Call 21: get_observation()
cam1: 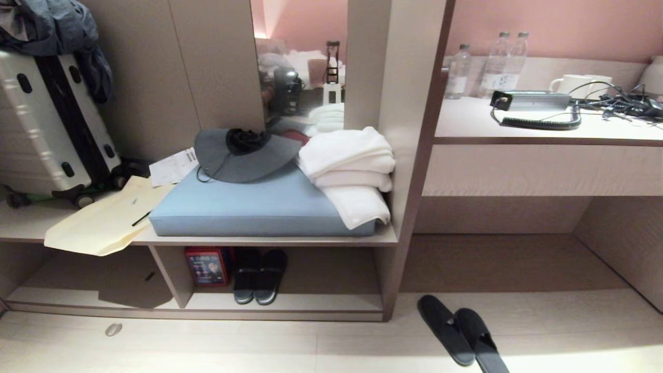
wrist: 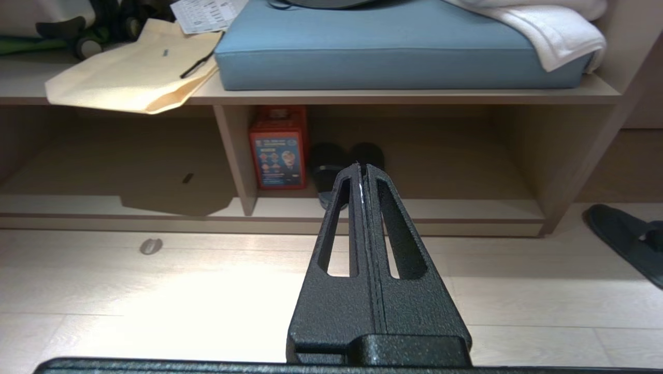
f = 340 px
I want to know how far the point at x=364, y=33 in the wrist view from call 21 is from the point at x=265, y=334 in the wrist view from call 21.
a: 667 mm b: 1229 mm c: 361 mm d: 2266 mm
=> a
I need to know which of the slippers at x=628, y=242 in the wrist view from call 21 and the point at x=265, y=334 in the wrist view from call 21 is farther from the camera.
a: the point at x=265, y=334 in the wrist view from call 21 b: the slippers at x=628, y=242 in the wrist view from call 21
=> b
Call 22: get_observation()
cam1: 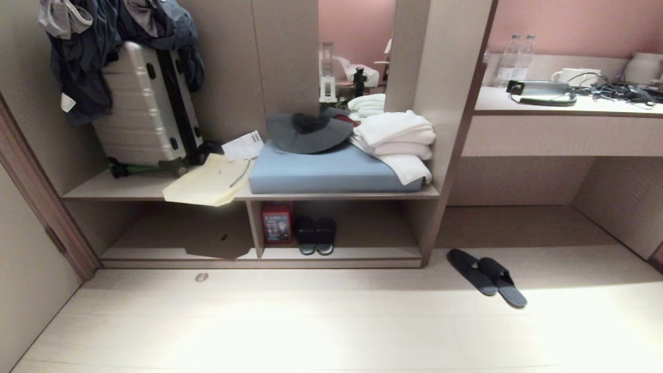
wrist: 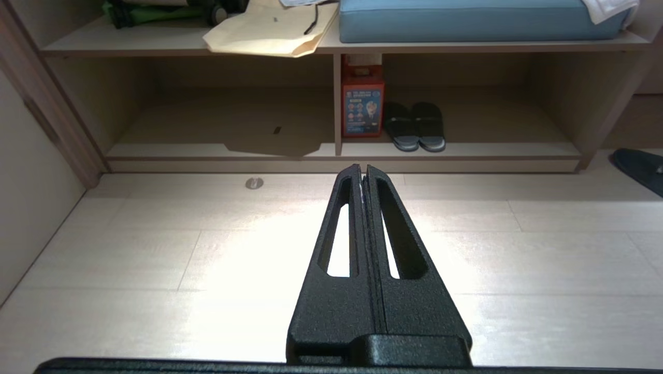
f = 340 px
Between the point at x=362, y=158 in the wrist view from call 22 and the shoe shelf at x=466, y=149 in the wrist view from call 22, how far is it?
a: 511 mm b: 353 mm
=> b
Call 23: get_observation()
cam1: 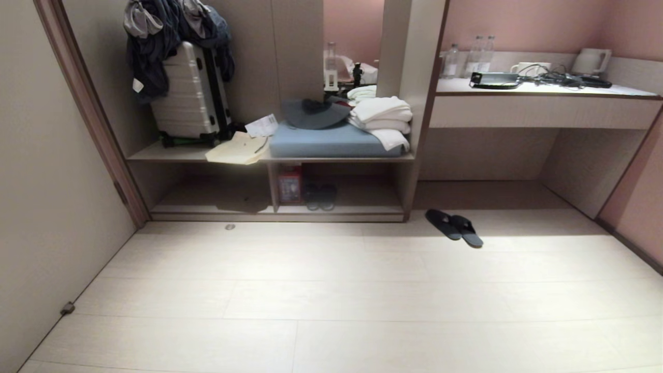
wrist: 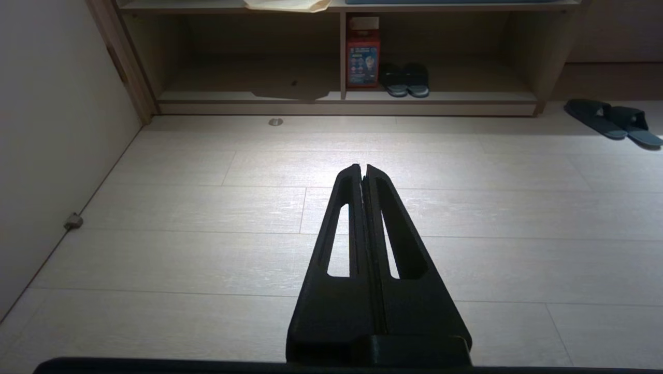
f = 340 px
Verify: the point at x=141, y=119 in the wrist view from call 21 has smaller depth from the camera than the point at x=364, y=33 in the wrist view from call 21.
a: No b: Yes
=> a
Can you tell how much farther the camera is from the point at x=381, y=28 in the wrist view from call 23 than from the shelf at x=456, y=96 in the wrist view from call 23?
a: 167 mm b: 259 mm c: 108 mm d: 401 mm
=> b
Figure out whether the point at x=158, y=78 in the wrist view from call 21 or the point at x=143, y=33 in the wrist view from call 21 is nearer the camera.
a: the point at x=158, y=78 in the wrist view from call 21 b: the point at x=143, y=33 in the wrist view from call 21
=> a
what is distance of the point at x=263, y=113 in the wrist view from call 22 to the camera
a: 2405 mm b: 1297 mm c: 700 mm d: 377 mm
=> b
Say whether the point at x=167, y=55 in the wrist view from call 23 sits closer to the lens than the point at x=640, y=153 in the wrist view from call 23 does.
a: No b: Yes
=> a
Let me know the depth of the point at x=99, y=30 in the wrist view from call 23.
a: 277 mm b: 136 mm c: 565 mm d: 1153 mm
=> d
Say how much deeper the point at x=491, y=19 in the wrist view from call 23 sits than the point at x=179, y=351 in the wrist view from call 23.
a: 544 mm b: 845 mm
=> b
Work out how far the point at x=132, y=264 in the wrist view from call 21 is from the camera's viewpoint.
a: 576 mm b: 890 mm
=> b
